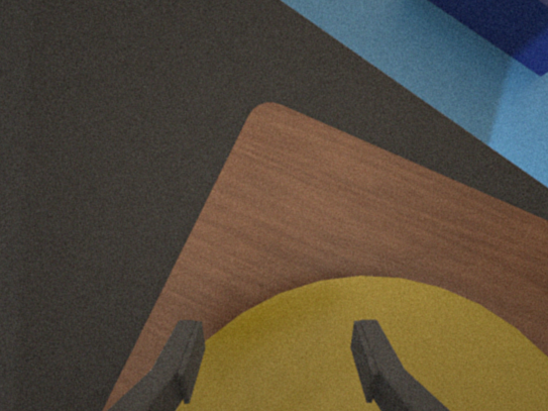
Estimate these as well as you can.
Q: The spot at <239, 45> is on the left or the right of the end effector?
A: left
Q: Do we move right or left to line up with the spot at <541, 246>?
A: right
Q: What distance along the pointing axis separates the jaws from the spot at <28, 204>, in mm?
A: 67 mm
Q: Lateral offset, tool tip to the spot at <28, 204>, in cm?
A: 15 cm left
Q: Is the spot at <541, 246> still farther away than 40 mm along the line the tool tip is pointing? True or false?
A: true
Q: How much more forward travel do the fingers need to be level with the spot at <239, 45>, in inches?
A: 5 in
